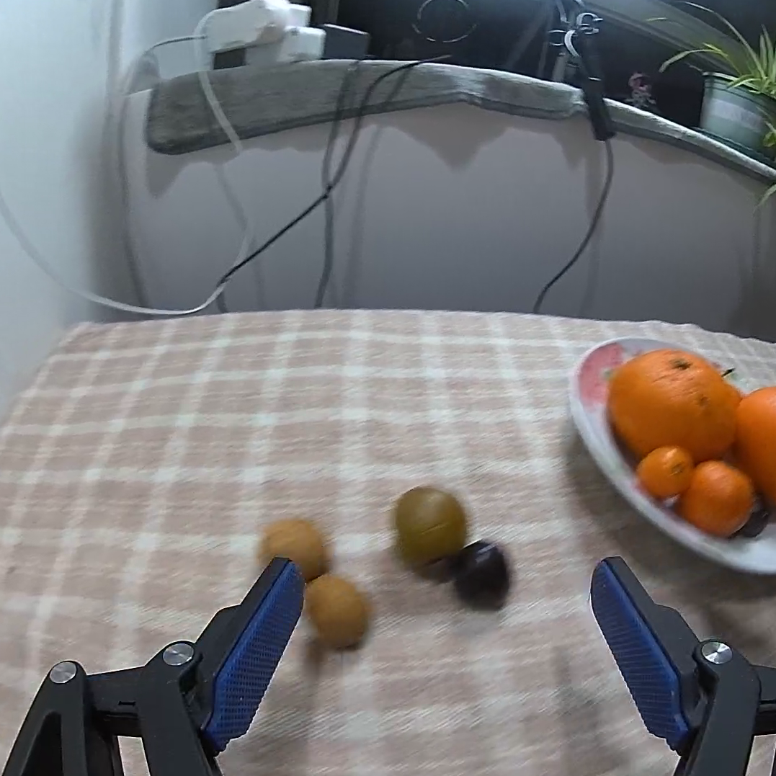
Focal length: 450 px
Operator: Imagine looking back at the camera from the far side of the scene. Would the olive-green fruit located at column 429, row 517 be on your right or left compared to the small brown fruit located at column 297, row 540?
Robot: left
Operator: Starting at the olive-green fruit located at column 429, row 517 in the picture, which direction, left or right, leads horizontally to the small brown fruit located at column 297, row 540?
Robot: left
